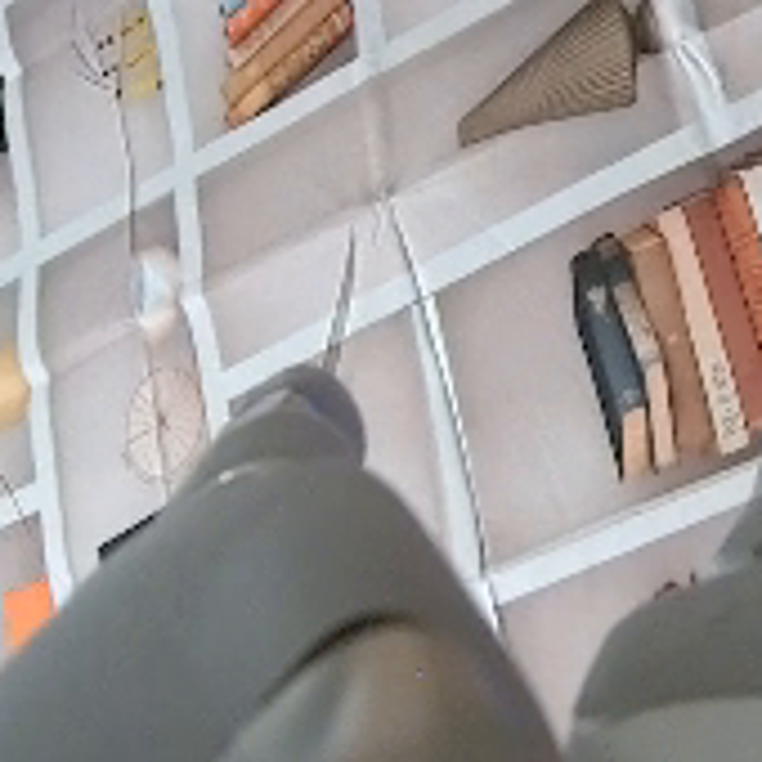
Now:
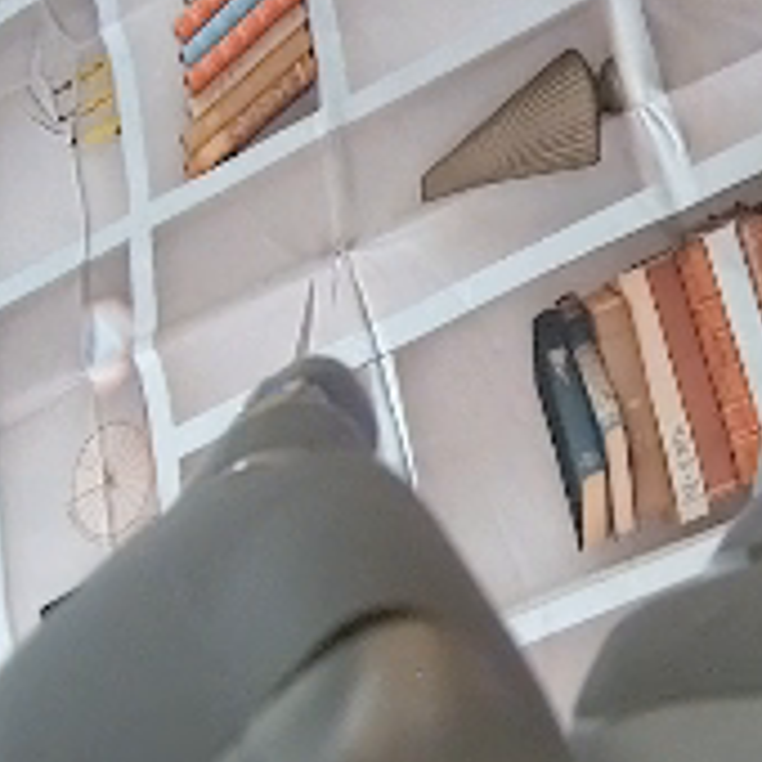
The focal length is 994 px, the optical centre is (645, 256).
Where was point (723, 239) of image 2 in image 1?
[761, 177]
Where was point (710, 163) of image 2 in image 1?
[747, 101]
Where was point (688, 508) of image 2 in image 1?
[727, 441]
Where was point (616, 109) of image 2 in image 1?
[652, 50]
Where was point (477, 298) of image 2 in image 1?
[516, 240]
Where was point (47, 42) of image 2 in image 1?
out of view
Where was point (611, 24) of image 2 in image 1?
out of view
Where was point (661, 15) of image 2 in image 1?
out of view
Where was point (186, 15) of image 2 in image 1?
out of view
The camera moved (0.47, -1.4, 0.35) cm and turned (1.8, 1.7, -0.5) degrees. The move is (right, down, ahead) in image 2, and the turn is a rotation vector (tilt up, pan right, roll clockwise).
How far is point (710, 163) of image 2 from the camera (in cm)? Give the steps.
In image 1: (747, 101)
Lens distortion: small, but non-square pixels can throw off triangulation
Estimated depth: about 53.2 cm
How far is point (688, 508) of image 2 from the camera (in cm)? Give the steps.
In image 1: (727, 441)
Lens distortion: small, but non-square pixels can throw off triangulation
Estimated depth: about 48.9 cm
